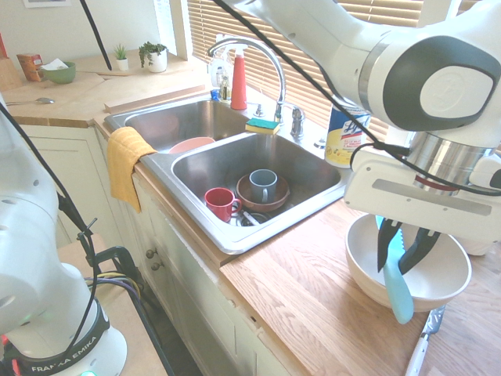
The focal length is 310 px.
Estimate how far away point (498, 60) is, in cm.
27.5
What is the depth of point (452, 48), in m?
0.260
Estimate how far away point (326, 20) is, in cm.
34.3
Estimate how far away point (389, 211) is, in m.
0.406
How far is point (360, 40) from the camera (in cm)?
33.9
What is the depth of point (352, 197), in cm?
41.4
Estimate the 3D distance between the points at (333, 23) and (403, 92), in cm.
13.1
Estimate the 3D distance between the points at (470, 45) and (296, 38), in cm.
16.7
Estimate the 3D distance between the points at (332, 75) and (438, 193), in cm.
19.5
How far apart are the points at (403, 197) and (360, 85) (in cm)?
16.1
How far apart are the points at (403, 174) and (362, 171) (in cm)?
4.8
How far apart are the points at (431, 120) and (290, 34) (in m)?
0.174
